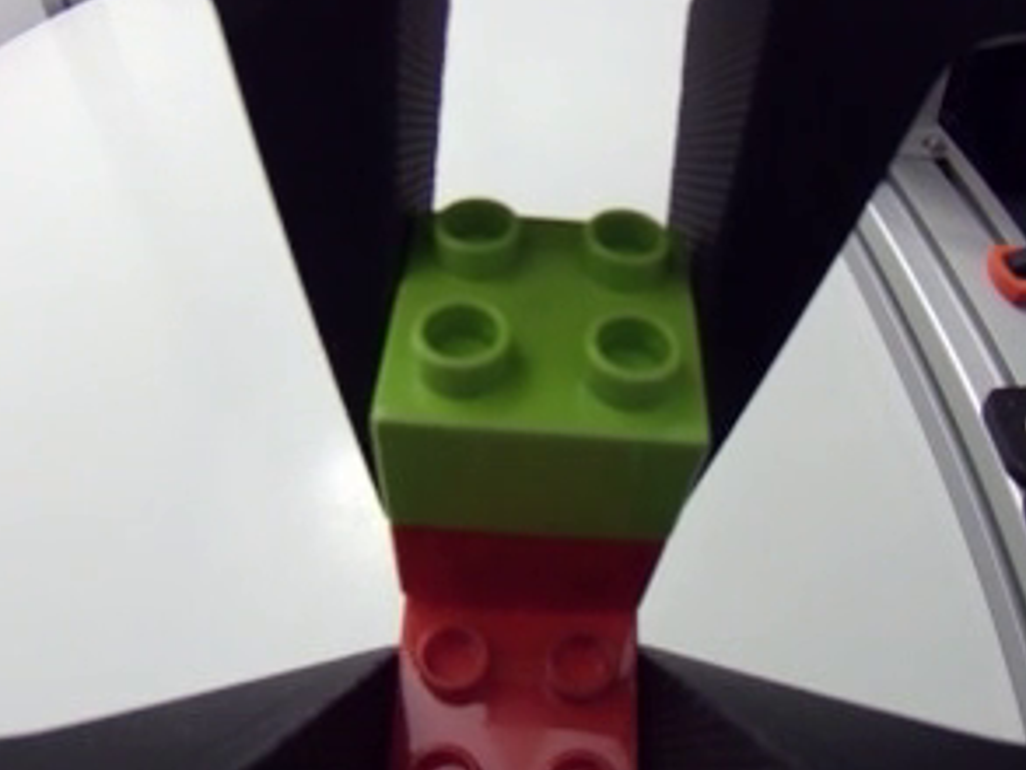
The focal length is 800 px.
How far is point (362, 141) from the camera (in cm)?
7.3
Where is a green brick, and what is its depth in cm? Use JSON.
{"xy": [541, 418], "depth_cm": 7.2}
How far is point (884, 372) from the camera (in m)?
0.307
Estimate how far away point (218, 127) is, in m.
0.470
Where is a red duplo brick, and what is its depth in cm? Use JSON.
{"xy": [520, 701], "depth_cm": 9.9}
